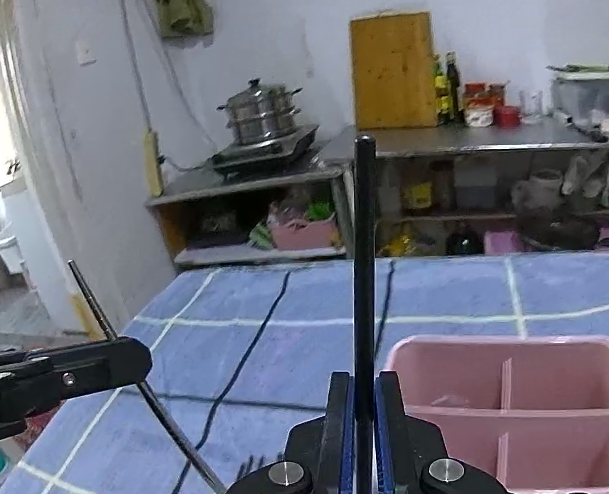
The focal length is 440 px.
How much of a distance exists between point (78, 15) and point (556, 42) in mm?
1671

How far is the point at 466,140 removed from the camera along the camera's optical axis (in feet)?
4.082

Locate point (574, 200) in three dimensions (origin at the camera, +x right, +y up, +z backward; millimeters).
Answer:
(960, 184, -1353)

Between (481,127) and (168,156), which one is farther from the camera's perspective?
(168,156)

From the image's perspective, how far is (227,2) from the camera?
5.258ft

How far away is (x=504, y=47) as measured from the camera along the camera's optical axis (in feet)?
4.477

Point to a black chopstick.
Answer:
(363, 255)

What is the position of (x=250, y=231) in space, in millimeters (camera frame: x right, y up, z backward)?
(-196, 59, -1585)

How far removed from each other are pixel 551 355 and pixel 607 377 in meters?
0.042

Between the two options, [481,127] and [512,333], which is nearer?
[512,333]

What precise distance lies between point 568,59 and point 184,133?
152.4 centimetres

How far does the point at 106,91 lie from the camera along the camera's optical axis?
4.355 ft

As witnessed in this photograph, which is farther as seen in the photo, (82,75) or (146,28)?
(146,28)

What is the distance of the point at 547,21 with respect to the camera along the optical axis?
4.150 feet

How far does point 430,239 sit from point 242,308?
1213 mm

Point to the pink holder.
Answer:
(512,410)

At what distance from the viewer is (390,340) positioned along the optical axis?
0.491 meters

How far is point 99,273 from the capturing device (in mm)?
1374

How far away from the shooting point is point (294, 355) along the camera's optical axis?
1.676 ft
